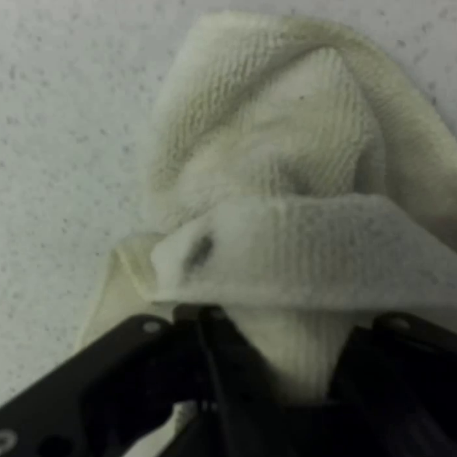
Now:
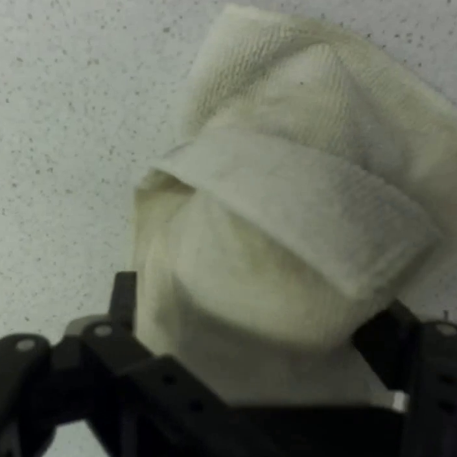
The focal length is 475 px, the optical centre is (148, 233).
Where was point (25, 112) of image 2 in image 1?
out of view
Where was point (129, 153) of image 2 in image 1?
[39, 74]
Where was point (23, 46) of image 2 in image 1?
out of view
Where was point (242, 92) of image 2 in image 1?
moved
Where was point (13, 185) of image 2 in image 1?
out of view
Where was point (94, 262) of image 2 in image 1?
[19, 245]
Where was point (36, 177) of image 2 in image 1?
out of view
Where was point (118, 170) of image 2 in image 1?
[28, 102]
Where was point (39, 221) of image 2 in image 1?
out of view
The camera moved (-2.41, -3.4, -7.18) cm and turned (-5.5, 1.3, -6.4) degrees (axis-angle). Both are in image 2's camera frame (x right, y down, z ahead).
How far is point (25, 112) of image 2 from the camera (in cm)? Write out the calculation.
In image 1: out of view, so can't triangulate
Depth ≈ 22.1 cm
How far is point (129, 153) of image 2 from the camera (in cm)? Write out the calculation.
In image 1: (39, 74)
Lens distortion: small
Without the rotation = (39, 74) rotated by (5.5, -1.3, 6.4) degrees = (45, 8)
Disparity in y = 8 - 153 = -145 px
Pixels from centre = 8 - 233 = -225 px
Depth = (focal length * move down - pixels from centre * move ahead) / disparity = (475 * (-3.4) - (-225) * (-7.18)) / (-145) = (-1615 - 1615.5) / (-145) = -3230.5 / (-145) = 22.3 cm
